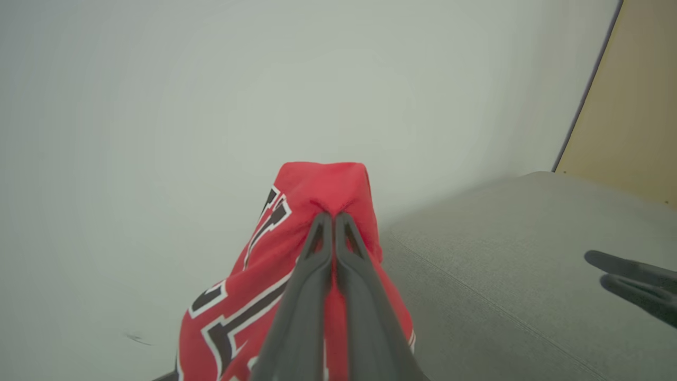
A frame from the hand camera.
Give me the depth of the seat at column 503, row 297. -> 40.1 cm
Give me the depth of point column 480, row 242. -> 50.1 cm
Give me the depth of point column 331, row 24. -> 43.1 cm
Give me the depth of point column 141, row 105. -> 32.6 cm
